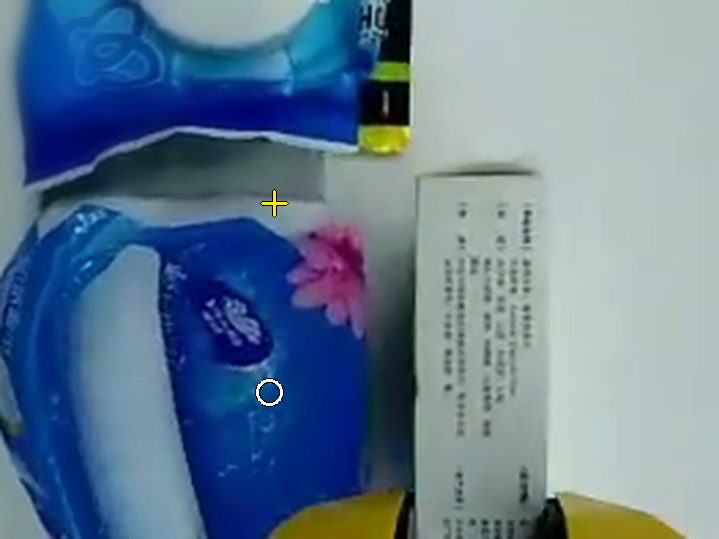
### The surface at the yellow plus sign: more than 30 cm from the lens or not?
No.

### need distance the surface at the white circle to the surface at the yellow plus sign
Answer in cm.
Somewhere around 4.2 cm.

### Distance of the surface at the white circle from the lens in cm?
About 11.7 cm from the camera.

